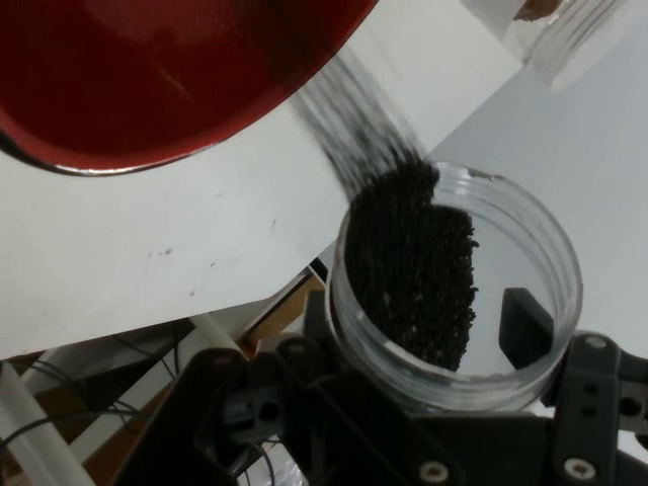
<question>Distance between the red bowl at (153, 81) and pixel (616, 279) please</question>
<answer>92.6 centimetres</answer>
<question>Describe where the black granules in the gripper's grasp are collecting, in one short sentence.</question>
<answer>The black granules are collecting inside the clear round container.</answer>
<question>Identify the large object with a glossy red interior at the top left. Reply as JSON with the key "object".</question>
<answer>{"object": "bowl"}</answer>
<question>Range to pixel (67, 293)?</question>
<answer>41.1 centimetres</answer>
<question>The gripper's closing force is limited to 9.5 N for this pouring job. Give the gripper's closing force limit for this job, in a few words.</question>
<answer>9.5 N</answer>
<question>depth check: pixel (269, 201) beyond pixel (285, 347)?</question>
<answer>Yes</answer>
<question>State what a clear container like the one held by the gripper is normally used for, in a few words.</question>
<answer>Holding or storing small items</answer>
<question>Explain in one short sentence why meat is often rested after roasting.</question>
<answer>Resting lets the juices settle back through the meat so fewer run out when it is cut.</answer>
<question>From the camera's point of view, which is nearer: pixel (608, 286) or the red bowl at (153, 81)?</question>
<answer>The red bowl at (153, 81)</answer>
